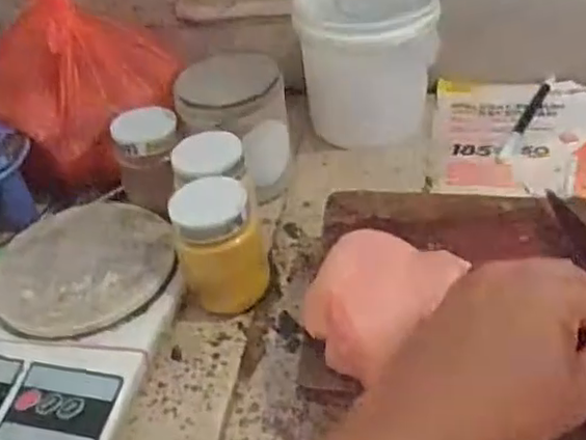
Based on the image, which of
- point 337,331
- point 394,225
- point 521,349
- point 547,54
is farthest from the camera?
point 547,54

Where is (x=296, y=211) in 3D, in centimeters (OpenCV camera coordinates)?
(0.3, -0.7, 55.7)

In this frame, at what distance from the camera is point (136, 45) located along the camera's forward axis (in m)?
0.58

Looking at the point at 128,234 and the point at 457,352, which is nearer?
the point at 457,352

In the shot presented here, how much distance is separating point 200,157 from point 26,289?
6.05 inches

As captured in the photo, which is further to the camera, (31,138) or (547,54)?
(547,54)

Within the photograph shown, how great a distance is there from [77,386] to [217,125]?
21.4 centimetres

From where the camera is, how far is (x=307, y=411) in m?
0.41

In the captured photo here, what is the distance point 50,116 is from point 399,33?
0.30m

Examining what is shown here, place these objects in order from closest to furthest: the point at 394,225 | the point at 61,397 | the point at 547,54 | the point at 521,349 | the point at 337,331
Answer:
the point at 521,349 → the point at 337,331 → the point at 61,397 → the point at 394,225 → the point at 547,54

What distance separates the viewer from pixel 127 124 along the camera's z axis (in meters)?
0.53

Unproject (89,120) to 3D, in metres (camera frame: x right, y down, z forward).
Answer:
(-0.176, -0.086, 0.574)

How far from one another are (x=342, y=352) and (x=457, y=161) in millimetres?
275

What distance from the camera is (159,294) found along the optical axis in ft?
1.52

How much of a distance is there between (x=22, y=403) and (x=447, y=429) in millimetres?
263

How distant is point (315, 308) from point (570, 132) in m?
0.33

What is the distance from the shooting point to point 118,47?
57.6 centimetres

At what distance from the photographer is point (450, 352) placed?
0.31 metres

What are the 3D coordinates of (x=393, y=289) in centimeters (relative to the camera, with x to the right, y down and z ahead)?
(5.5, 3.8, 37.4)

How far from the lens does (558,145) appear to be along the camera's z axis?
0.58 m

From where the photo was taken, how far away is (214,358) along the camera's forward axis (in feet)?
1.48

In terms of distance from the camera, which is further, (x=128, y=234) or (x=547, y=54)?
(x=547, y=54)

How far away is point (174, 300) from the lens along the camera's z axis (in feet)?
1.54
